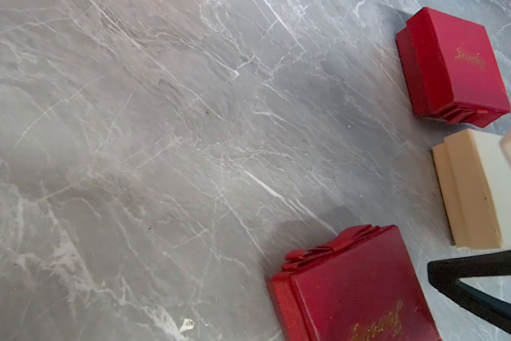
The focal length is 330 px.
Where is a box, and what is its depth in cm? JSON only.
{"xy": [449, 63], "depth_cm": 27.6}
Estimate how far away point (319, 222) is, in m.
0.227
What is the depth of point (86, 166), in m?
0.176
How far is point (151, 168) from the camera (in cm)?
19.0
